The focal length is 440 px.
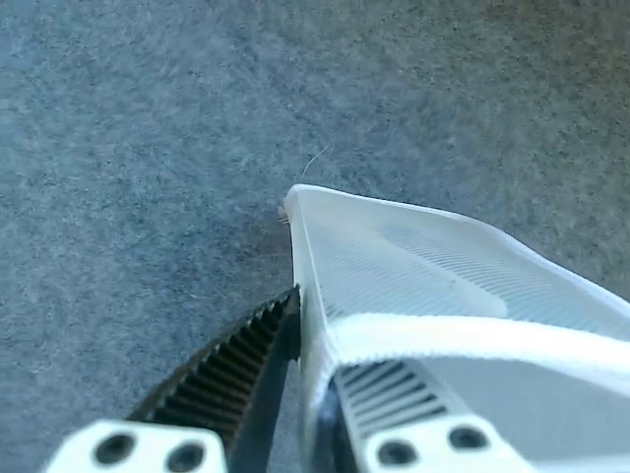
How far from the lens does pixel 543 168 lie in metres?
0.330

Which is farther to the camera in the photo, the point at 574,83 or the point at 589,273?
the point at 574,83

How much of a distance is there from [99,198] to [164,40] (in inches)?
5.25

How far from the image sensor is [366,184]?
0.318 meters

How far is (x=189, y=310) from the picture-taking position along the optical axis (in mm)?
288

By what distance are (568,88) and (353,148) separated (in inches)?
7.10

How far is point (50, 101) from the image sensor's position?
0.323m

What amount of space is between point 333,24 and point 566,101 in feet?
0.631

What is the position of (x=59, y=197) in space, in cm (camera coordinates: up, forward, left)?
(2.7, 30.4, 17.3)

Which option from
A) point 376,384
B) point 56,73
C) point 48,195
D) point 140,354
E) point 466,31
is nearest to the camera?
point 376,384

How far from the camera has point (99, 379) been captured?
27.4cm

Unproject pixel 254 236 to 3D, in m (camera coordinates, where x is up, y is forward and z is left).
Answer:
(0.001, 0.304, 0.041)

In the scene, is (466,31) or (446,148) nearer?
(446,148)

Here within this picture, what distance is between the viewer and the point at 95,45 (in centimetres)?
33.8

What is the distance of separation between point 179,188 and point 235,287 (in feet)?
0.265

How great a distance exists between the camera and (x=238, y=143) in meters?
0.322

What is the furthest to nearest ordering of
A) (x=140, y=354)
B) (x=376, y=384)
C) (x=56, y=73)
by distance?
1. (x=56, y=73)
2. (x=140, y=354)
3. (x=376, y=384)

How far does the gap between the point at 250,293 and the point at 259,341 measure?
182mm

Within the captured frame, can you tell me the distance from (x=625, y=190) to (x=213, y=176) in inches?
11.90

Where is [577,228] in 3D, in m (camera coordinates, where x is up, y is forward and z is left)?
(0.007, 0.319, -0.188)

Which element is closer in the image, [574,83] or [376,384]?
[376,384]

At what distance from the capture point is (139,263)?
29.5cm

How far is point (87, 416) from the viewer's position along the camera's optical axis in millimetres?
267
